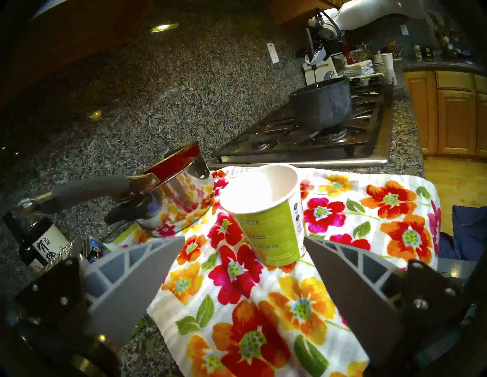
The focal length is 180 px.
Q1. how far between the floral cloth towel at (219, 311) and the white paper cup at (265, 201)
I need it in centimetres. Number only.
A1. 13

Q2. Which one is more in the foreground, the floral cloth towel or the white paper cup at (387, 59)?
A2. floral cloth towel

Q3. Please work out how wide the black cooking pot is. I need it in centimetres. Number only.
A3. 13

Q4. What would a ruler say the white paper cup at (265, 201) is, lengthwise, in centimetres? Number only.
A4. 11

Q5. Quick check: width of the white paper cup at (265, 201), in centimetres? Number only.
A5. 7

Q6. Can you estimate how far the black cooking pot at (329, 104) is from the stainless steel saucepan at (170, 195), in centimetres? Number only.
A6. 37

